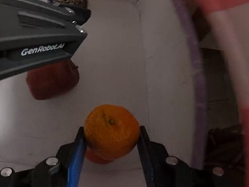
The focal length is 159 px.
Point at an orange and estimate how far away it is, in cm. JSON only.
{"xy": [111, 130], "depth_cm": 9.7}
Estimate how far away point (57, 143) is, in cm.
20.3
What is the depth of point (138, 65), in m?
0.236
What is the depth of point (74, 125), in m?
0.210
